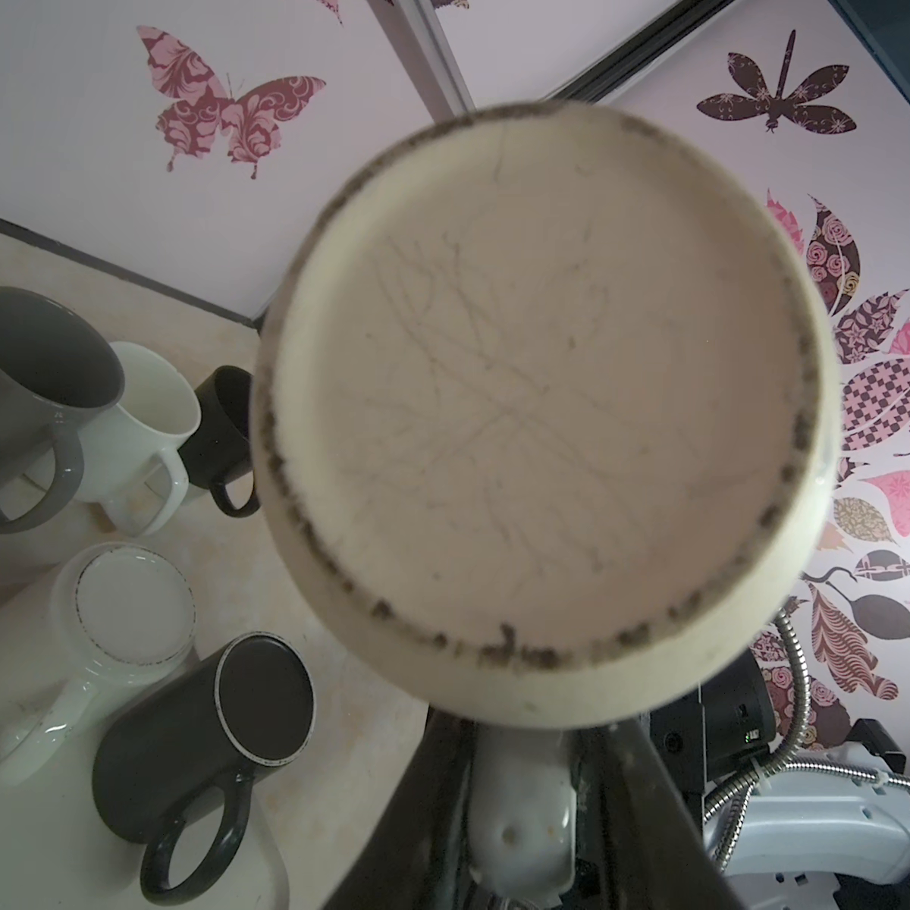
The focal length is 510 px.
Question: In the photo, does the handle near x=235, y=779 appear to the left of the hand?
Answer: Yep.

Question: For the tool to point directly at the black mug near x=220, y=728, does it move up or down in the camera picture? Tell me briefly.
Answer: Should be down.

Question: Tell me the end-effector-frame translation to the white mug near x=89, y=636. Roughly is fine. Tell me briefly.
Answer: Shift 23 centimeters left, 12 centimeters down and 13 centimeters forward.

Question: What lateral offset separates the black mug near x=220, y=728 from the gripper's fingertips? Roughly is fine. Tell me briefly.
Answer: Close to 17 centimeters left.

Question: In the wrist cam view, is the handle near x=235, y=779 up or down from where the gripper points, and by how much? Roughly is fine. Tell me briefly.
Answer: 21 centimeters down in the wrist view.

